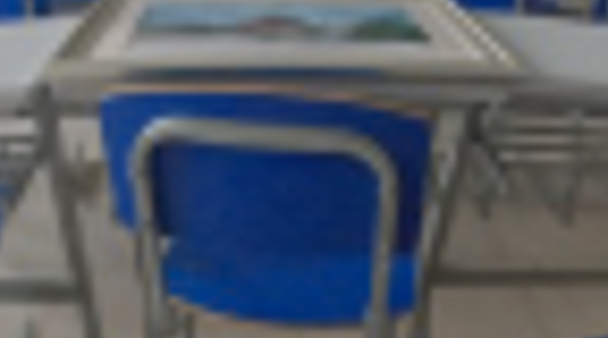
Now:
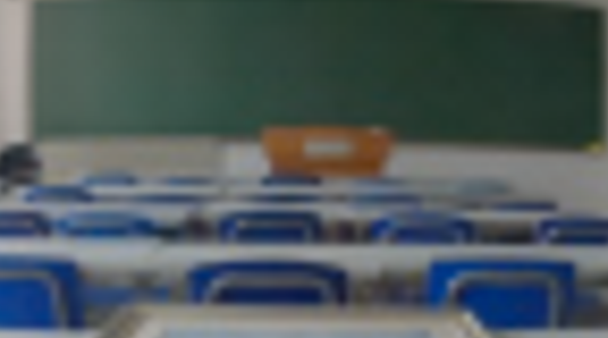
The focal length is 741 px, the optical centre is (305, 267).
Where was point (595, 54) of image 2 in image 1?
out of view
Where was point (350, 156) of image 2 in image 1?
out of view
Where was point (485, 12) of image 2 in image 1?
out of view
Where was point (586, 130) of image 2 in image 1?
out of view
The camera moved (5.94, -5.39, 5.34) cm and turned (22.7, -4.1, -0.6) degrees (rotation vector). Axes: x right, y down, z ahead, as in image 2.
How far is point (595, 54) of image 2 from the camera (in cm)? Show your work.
Match in image 1: out of view, so can't triangulate
Depth ≈ 679.5 cm
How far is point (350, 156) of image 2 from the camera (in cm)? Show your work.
Match in image 1: out of view, so can't triangulate
Depth ≈ 563.3 cm
